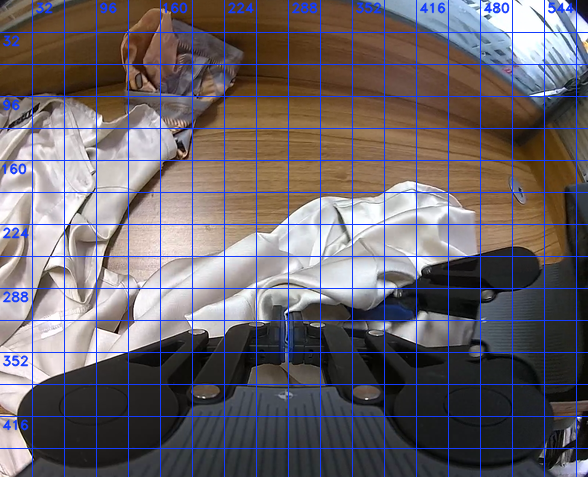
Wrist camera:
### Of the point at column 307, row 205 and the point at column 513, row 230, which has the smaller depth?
the point at column 307, row 205

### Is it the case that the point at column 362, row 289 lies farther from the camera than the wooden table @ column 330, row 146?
no

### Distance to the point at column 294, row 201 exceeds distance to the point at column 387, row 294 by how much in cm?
8.0 centimeters

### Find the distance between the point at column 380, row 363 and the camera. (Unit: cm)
7.8 centimeters

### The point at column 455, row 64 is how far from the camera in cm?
29.1 centimeters

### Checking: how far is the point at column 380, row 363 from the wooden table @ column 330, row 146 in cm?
25.9 centimeters

